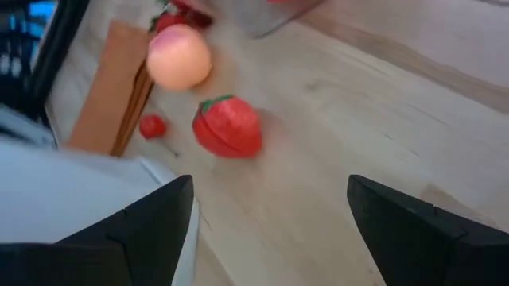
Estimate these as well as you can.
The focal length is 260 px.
Question: If the red tomato at (153, 124) and the red strawberry at (227, 129) were towed in a line straight toward the camera, would the red strawberry at (227, 129) be in front?
Answer: yes

Question: Suppose a person claims the red strawberry at (227, 129) is farther from the lens than the red tomato at (153, 124). Is that person right or wrong?
Answer: wrong

Question: Does the red tomato at (153, 124) fall inside the left half of the frame?
Answer: yes

